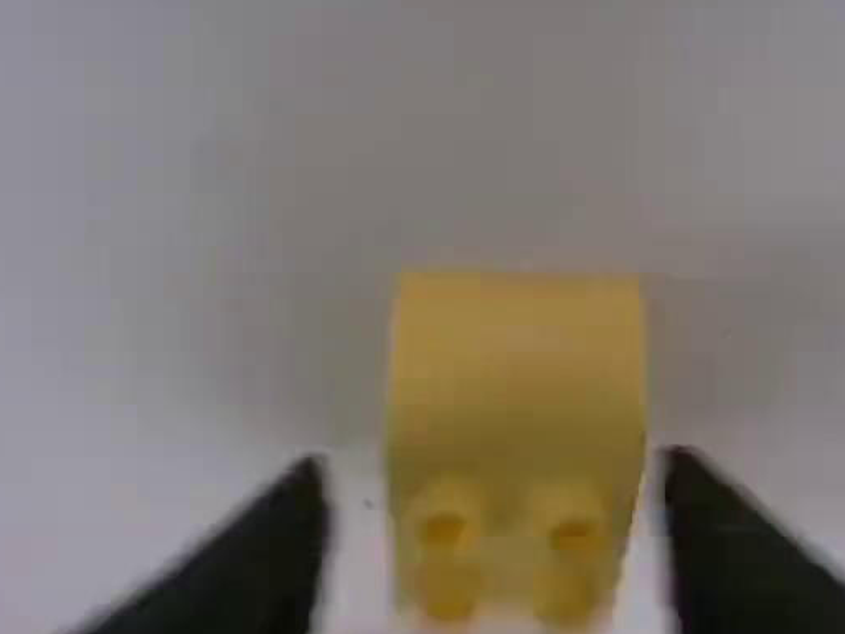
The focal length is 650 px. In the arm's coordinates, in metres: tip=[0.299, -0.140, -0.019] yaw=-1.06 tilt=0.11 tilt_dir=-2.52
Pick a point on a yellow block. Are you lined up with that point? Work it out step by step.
Yellow block: at (514, 413)
Spot straight below the gripper: (497, 486)
Gap right in the image ≈ 0.003 m
Gap up in the image ≈ 0.025 m
Image right, in the arm's axes = (cos(yaw), sin(yaw)) = (cos(-1.06), sin(-1.06)) = (0.489, -0.872)
Image up, in the arm's axes = (-sin(yaw), cos(yaw)) = (0.872, 0.489)
Move = gap right × image right + gap up × image up = 0.003 × (0.489, -0.872) + 0.025 × (0.872, 0.489) = (0.023, 0.010) m
New position = tip + move = (0.299, -0.140) + (0.023, 0.010) = (0.322, -0.130) m
Length of the move = √(0.023² + 0.010²) = 0.025 m
Lined up (within 0.02 m)? 0.025 ≥ 0.02, so no
